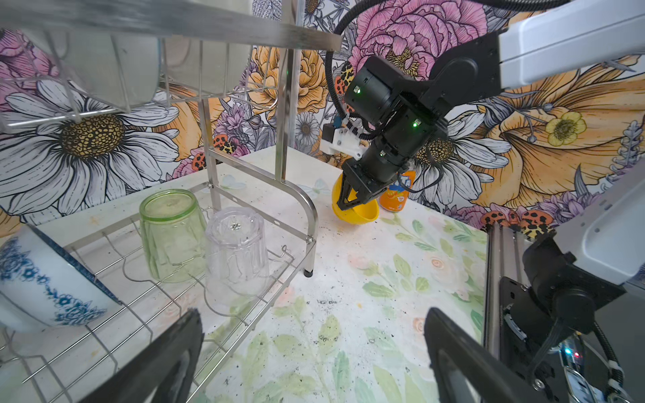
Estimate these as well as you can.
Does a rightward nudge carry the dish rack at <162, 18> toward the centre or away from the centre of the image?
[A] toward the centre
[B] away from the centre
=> A
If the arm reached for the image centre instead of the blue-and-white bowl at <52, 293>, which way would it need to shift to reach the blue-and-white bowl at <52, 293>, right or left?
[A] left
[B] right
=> A
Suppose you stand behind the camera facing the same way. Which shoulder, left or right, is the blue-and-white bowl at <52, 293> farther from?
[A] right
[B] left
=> A
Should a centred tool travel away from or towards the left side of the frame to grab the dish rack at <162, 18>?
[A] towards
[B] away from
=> A
